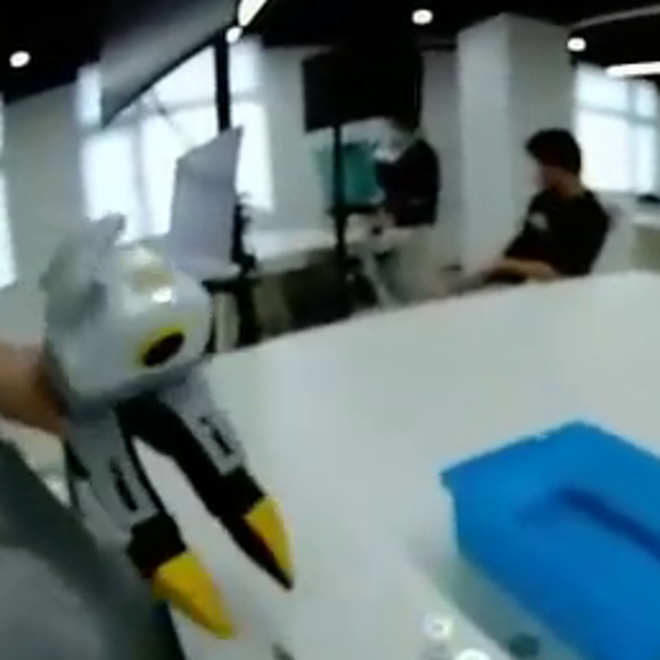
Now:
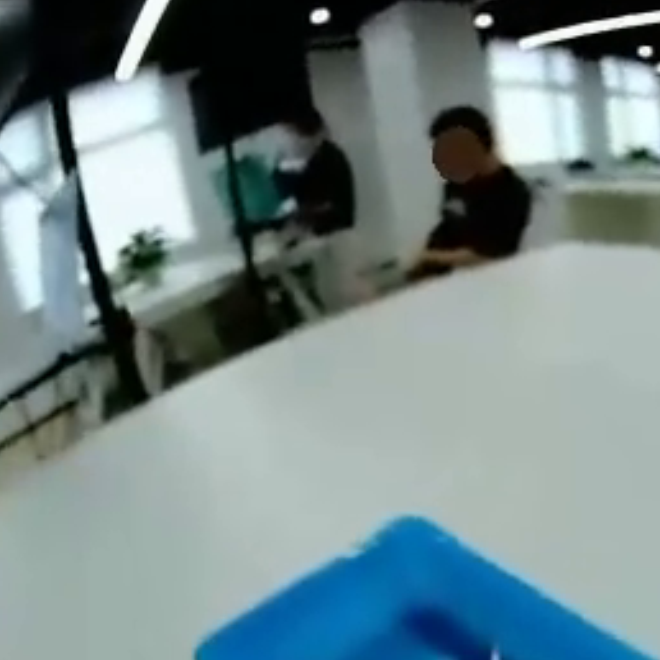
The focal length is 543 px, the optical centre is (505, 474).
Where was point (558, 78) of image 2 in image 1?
[640, 110]
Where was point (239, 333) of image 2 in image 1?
[317, 307]
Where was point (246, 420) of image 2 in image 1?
[387, 365]
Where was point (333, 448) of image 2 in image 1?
[475, 393]
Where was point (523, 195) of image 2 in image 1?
[601, 220]
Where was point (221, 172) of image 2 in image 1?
[325, 152]
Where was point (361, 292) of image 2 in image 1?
[434, 288]
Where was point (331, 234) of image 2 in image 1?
[414, 228]
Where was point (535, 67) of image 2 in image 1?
[619, 97]
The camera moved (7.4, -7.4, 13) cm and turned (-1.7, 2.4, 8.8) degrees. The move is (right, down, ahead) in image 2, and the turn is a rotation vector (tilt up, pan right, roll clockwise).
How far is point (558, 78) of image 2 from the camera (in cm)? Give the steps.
Match in image 1: (640, 110)
Lens distortion: too large to triangulate
Depth by eye ≈ 436.4 cm
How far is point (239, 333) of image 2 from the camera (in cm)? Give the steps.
Match in image 1: (317, 307)
Lens distortion: too large to triangulate
Depth by eye ≈ 236.1 cm
